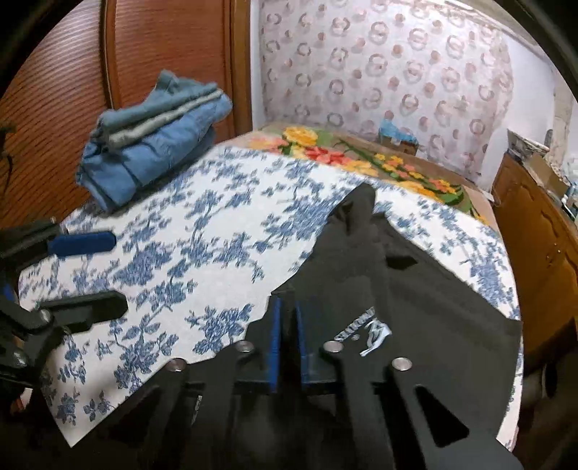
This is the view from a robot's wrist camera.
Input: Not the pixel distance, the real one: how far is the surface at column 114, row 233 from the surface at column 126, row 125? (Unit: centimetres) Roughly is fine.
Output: 15
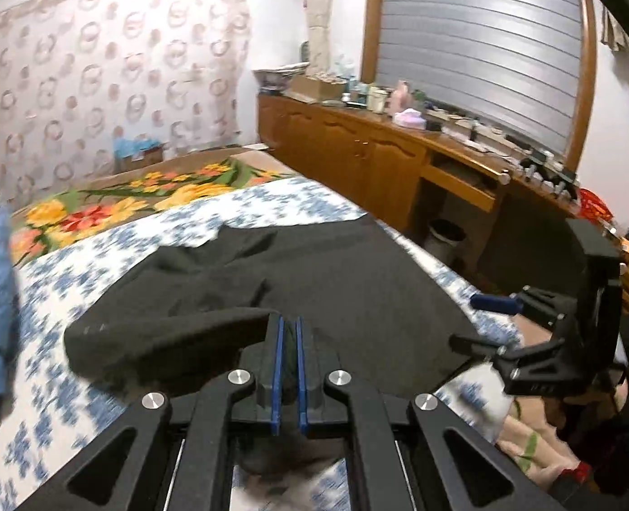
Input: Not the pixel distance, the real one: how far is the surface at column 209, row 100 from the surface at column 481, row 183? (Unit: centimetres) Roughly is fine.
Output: 183
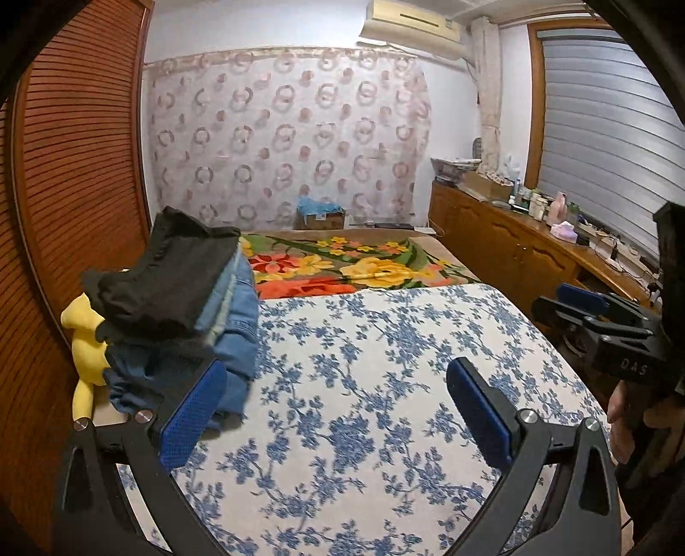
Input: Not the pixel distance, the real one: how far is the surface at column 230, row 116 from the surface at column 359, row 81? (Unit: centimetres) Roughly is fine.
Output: 102
